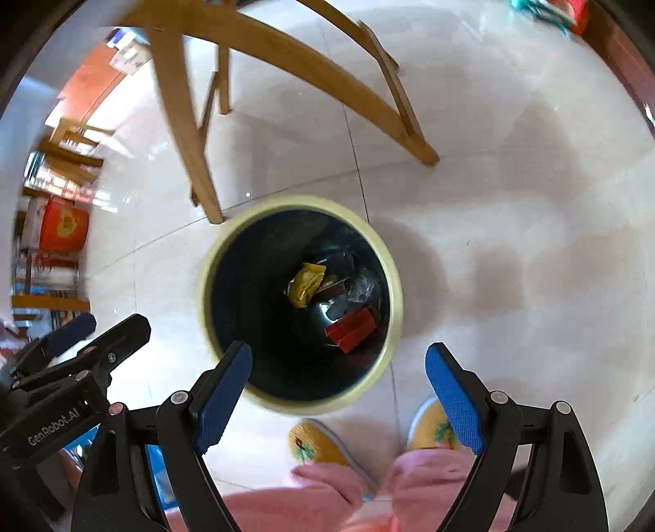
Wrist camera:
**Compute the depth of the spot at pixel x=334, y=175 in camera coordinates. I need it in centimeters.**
47.5

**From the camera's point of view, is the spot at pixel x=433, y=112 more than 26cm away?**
yep

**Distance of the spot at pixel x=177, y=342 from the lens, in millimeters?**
553

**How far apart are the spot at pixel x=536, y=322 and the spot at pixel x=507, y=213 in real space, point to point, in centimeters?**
22.0

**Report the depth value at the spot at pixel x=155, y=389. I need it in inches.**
23.2

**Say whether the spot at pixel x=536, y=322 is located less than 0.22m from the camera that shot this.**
nope

